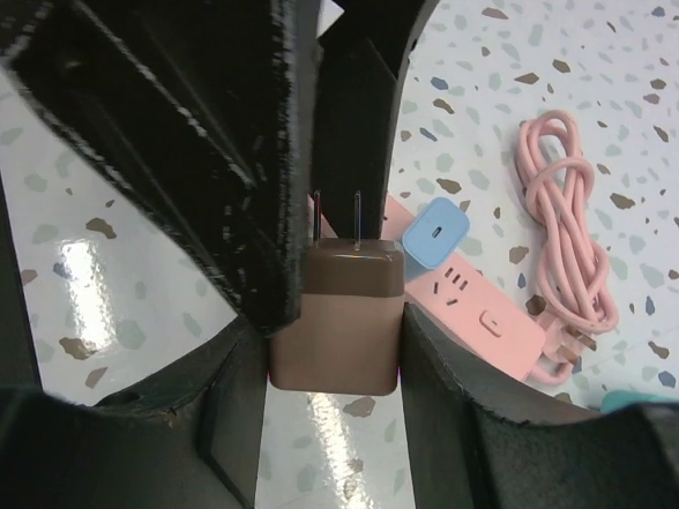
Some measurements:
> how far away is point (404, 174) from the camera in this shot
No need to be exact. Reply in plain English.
I'd say 35 centimeters.
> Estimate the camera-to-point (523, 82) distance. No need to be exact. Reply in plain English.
Point (523, 82) sits about 41 centimeters away.
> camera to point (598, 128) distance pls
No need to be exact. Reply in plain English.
Around 41 centimeters.
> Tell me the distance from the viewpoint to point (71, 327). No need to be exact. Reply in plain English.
Depth: 26 centimeters.
